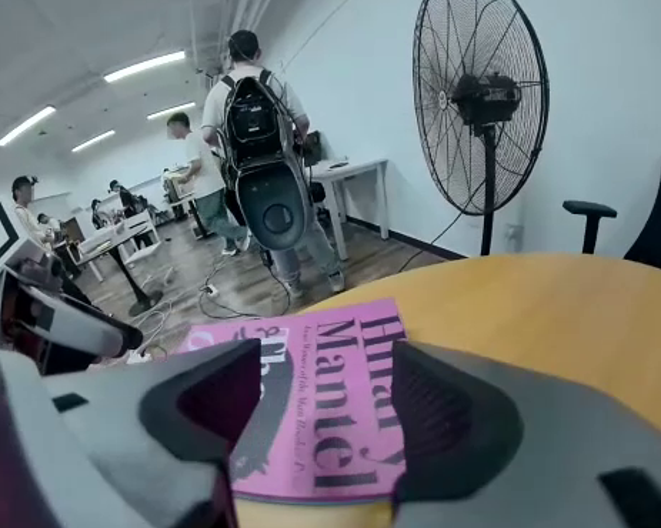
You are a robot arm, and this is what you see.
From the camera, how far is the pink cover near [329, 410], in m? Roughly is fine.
0.14 meters
